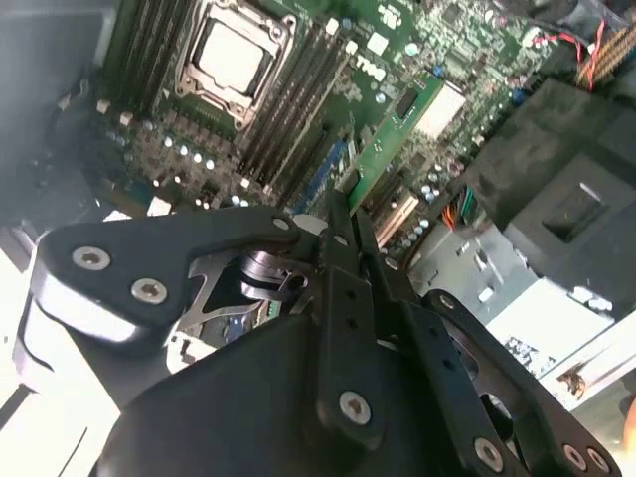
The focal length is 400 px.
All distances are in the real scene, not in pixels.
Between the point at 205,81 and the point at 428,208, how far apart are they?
0.229m

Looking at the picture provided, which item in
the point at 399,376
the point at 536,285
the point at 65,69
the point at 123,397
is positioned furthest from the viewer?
the point at 65,69

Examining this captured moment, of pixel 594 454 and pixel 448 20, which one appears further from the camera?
pixel 448 20

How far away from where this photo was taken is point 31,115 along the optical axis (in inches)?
10.48

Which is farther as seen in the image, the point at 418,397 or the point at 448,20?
the point at 448,20

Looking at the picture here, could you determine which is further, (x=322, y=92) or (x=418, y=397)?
(x=322, y=92)

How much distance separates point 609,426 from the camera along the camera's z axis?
1.990 ft

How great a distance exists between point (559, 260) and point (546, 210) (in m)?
0.032

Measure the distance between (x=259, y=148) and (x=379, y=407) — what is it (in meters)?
0.314

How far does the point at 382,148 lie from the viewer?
158 mm

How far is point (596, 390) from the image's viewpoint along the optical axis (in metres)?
0.523

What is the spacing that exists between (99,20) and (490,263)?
34.6cm

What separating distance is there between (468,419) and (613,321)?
0.248 metres

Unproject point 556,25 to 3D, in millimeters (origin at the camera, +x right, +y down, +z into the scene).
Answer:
(182, -159, 294)

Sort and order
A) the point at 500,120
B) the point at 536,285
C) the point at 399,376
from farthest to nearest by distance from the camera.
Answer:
the point at 500,120
the point at 536,285
the point at 399,376

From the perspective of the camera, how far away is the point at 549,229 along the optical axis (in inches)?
9.45

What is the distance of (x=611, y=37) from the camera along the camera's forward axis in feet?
0.850

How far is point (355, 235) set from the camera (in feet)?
0.494

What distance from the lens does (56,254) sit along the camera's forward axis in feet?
0.232

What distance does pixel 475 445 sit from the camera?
0.067 metres

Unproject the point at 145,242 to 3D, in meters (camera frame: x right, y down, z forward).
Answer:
(-0.037, 0.002, 0.084)

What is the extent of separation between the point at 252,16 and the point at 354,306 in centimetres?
28.3

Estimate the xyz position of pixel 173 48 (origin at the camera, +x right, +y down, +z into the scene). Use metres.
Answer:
(-0.116, -0.152, 0.316)
